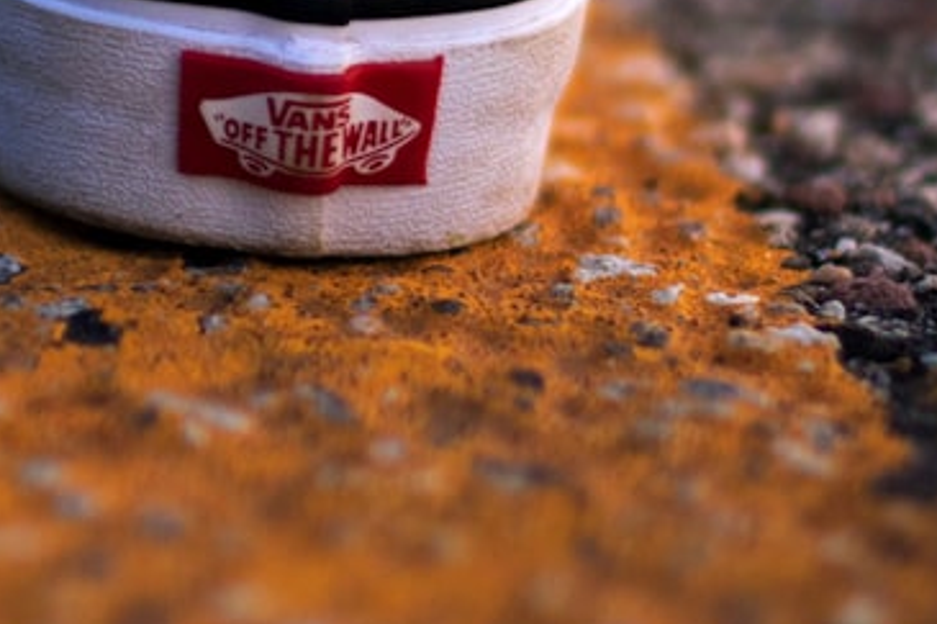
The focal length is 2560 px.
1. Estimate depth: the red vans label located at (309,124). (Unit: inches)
11.7
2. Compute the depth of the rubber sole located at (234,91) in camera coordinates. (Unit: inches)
11.7
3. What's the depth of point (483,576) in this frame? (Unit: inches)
9.9
